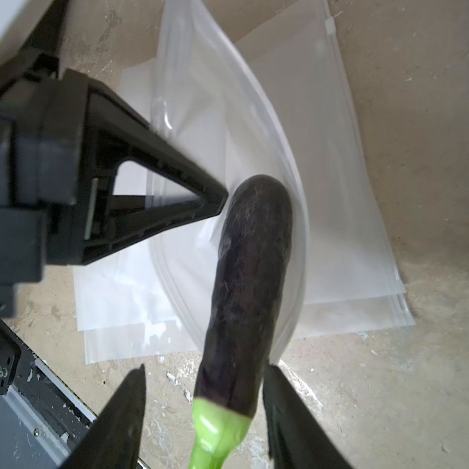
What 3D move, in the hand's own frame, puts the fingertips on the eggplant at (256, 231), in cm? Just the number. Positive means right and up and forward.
(2.4, 3.6, 4.3)
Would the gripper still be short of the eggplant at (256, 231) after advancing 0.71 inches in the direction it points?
yes
